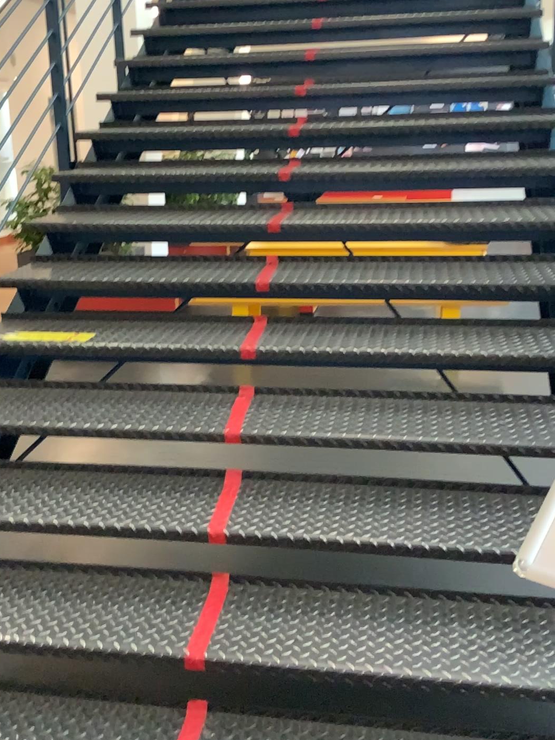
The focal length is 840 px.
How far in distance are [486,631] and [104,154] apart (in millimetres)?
2620

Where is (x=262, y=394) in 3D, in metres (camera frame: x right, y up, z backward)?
(-0.05, -0.08, -2.65)

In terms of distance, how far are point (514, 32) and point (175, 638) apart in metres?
3.32

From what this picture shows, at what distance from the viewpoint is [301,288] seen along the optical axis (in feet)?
9.74

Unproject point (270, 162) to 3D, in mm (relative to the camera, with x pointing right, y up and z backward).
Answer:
(-31, 877, -3488)

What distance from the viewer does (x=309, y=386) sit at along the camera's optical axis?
8.65ft

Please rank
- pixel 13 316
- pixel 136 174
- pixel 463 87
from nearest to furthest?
1. pixel 13 316
2. pixel 136 174
3. pixel 463 87

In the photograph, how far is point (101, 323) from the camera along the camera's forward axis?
9.98ft

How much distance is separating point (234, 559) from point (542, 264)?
1.46 meters

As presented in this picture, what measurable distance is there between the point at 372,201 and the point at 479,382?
3.00 feet

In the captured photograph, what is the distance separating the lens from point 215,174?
11.3ft

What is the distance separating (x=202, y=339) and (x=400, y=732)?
1410 millimetres

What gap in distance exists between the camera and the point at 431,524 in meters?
2.26

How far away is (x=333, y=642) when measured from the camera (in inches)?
79.8

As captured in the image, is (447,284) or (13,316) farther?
(13,316)

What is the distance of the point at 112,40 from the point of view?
4.18 m

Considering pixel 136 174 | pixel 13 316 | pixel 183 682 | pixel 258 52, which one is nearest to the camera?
pixel 183 682

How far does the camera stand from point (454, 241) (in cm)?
295

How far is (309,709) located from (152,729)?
1.72 ft

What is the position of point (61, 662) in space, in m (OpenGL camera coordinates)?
(-0.54, -0.73, -2.15)

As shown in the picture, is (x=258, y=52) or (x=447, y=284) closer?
(x=447, y=284)

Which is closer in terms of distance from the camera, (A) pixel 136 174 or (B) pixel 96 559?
(B) pixel 96 559

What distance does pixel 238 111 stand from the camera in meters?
3.90
